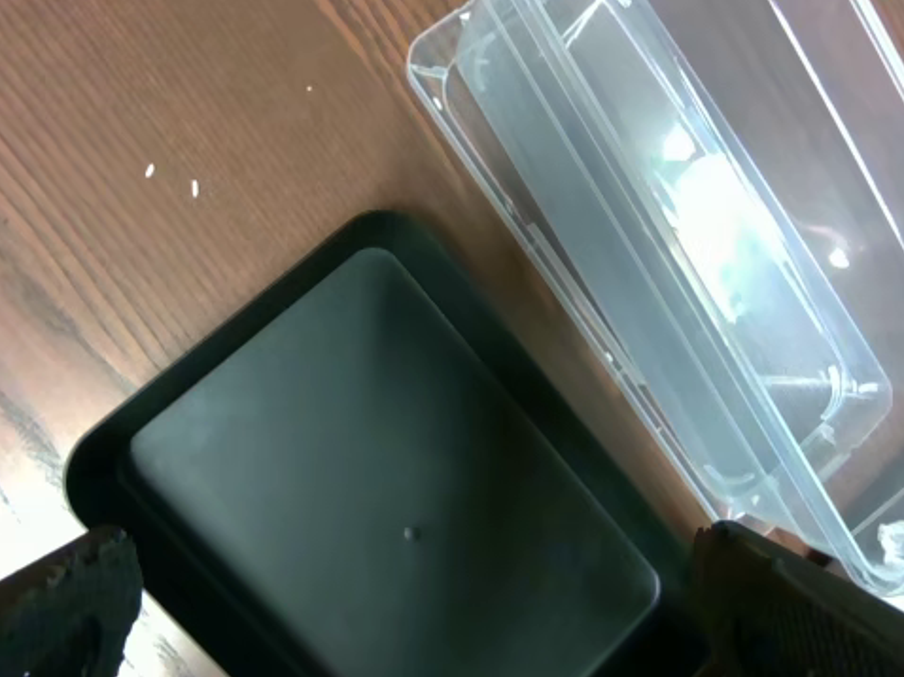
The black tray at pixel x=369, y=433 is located 0.21 meters from the end effector's fingertips.
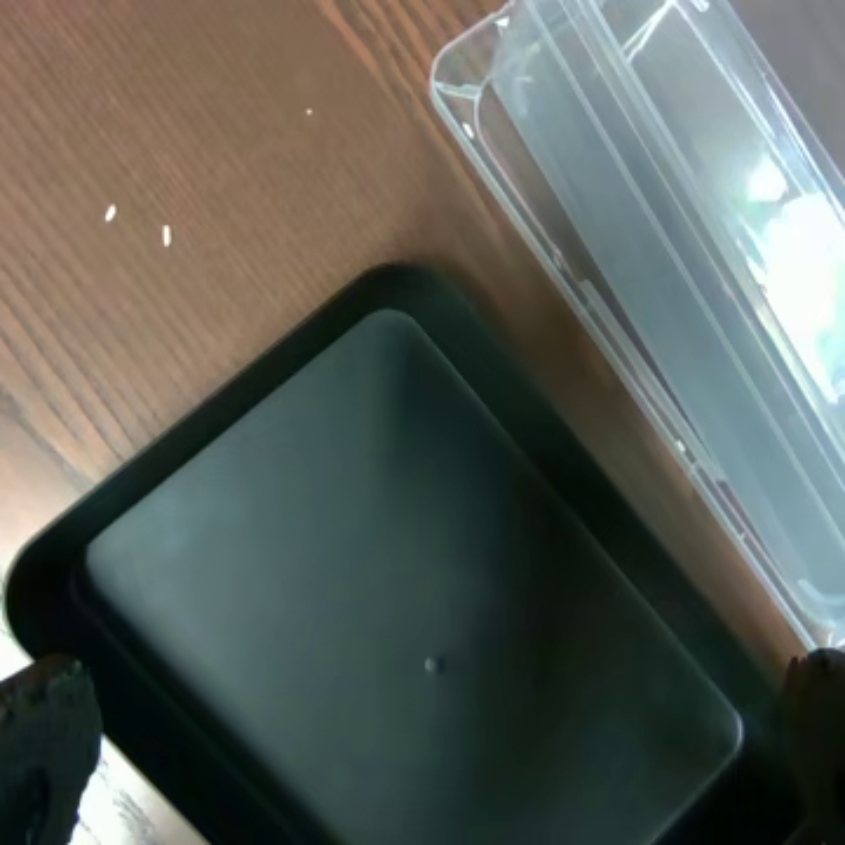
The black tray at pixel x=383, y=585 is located 0.21 meters from the end effector's fingertips.
